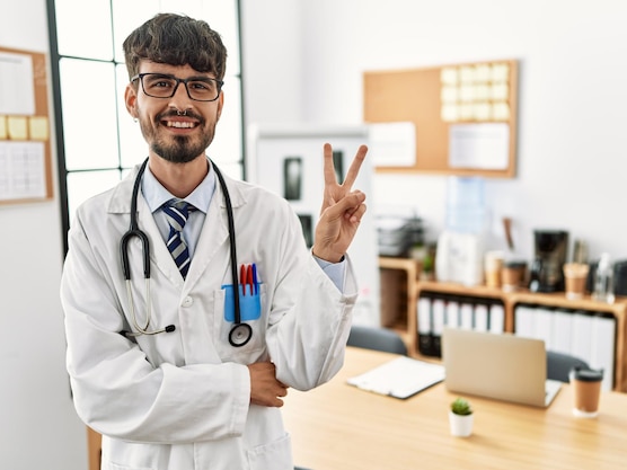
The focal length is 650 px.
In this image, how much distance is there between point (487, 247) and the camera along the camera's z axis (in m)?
4.03

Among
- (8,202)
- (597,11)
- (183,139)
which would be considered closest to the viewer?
(183,139)

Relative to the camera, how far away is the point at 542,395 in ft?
6.81

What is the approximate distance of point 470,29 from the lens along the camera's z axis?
3.90 metres

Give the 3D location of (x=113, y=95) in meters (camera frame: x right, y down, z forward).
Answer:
(-1.02, -0.71, 3.30)

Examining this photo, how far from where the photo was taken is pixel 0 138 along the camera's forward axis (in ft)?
8.62

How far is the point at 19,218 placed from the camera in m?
2.75

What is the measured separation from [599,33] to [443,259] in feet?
5.00

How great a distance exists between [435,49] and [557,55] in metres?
0.74

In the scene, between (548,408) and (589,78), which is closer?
(548,408)

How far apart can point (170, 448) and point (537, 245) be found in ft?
9.16

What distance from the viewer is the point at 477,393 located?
86.9 inches

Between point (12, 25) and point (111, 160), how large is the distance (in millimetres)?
811

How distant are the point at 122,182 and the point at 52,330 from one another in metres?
1.64

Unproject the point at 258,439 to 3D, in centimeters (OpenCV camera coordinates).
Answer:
(-12, 46, 145)

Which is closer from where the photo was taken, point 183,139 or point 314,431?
point 183,139

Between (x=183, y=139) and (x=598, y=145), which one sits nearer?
(x=183, y=139)

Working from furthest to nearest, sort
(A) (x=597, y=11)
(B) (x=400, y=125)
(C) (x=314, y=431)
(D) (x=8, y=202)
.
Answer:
1. (B) (x=400, y=125)
2. (A) (x=597, y=11)
3. (D) (x=8, y=202)
4. (C) (x=314, y=431)

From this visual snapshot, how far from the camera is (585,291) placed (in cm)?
357

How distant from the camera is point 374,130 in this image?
14.2 ft

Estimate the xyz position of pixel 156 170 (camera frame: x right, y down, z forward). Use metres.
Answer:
(-0.36, -0.15, 1.49)

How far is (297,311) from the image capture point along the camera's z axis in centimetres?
137

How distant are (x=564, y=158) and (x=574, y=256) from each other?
0.57 m
